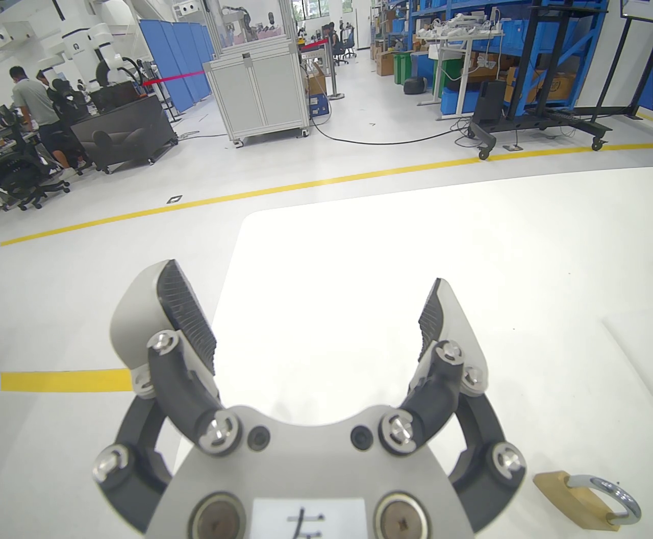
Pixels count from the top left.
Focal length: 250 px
Say whether the point at x=293, y=319 is located less than 62 centimetres from the camera that shot this.

yes

Where along the depth axis is the point at x=391, y=328, counting from the camera? No need to be exact. Don't use digits.

twenty-seven centimetres

What's the depth to the point at x=149, y=209? No need to be exact. Don't use digits.

two hundred thirty-three centimetres

What depth does the camera see the point at x=468, y=174 at? No need to be exact. Don't use digits.

one hundred eighty-four centimetres

Is the point at x=331, y=128 at less than 400 centimetres from the camera?

yes

Range to the point at x=236, y=167? No need to be exact. Don't use digits.

two hundred sixty-five centimetres

what is distance of the point at x=179, y=135 to the camera
No need to be exact. Don't use digits.

four hundred seventeen centimetres

Please estimate how far the point at x=179, y=135 lies from the point at x=391, y=328. No need to be exact. Don't use digits.

five hundred twenty-five centimetres

